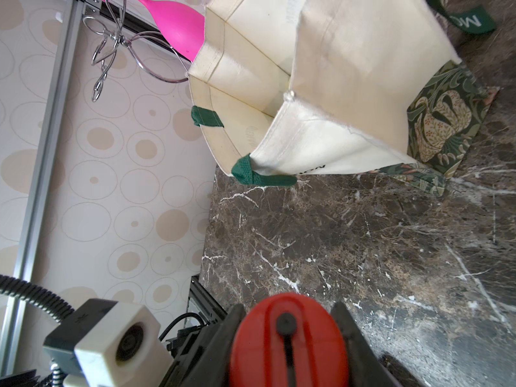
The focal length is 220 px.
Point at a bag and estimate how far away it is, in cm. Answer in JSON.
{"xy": [353, 92], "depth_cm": 17.7}
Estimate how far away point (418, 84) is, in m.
0.212
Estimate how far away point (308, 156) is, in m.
0.212
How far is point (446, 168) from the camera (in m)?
0.260
